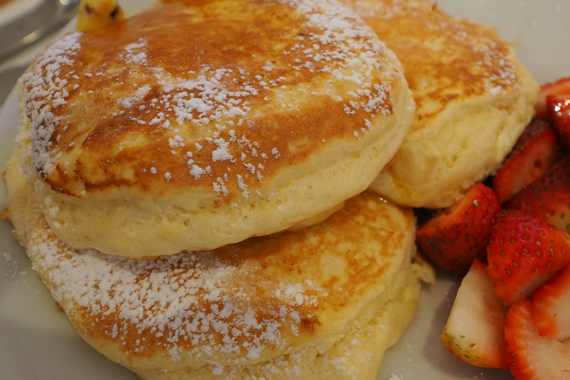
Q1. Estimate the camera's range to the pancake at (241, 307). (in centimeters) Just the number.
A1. 17.5

